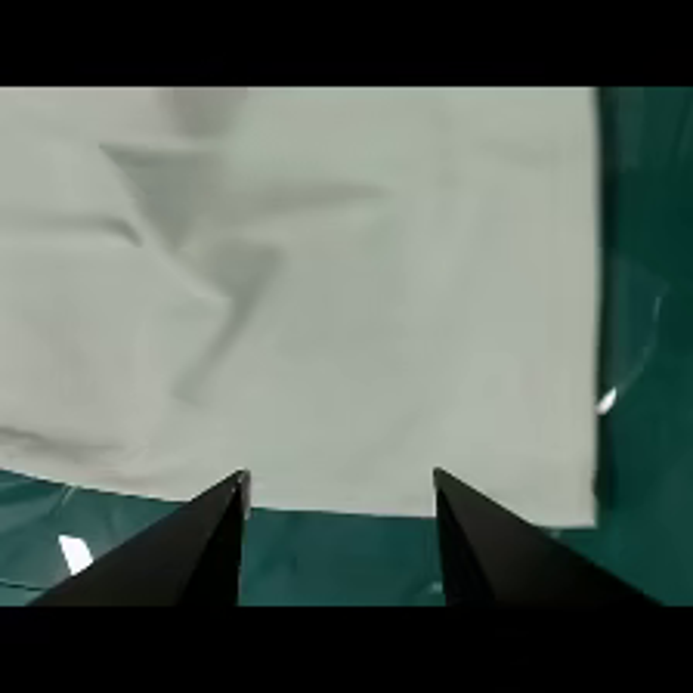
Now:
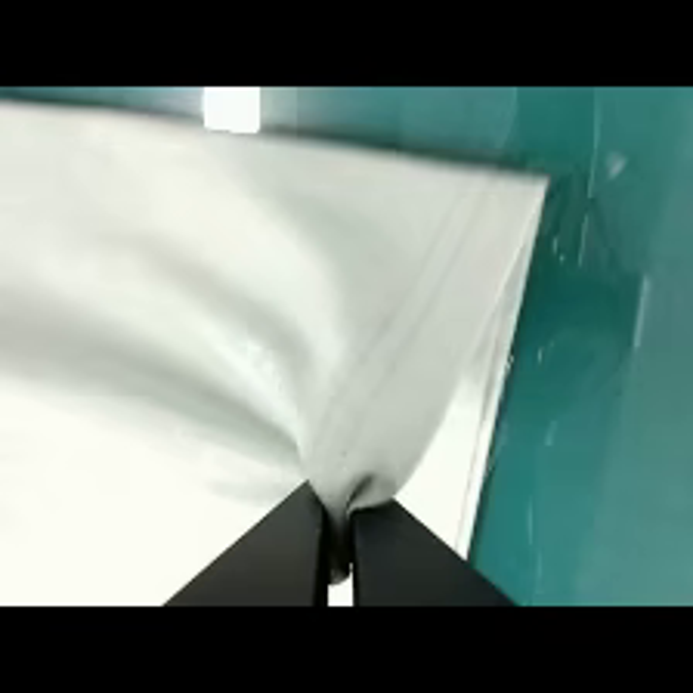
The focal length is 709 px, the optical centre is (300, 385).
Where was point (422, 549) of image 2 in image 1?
on the gripper
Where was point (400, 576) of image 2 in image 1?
on the gripper
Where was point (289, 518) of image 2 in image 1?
on the gripper
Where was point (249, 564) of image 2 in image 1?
on the gripper
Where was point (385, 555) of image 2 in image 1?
on the gripper
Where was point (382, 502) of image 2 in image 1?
on the gripper
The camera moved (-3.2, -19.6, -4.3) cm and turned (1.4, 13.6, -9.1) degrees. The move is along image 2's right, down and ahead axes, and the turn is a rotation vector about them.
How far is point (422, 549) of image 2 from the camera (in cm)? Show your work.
Same point in image 1: it moves with the camera, so can't triangulate
Estimated depth ≈ 12.5 cm
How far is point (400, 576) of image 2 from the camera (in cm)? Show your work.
Same point in image 1: it moves with the camera, so can't triangulate
Estimated depth ≈ 11.5 cm
